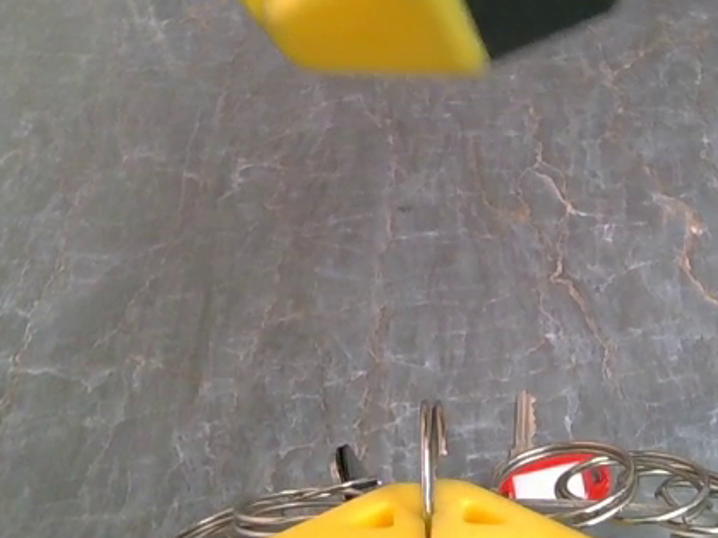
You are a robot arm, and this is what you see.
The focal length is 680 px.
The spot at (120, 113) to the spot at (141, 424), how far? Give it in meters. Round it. I'd say 0.23 m.
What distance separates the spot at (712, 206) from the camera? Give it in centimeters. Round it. The camera is 35 cm from the spot at (712, 206).
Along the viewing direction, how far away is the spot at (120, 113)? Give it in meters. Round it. 0.45 m or so.
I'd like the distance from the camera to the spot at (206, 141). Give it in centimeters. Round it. It's roughly 42 cm from the lens.
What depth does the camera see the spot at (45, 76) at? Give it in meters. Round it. Approximately 0.48 m.
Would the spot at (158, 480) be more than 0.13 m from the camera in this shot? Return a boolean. true
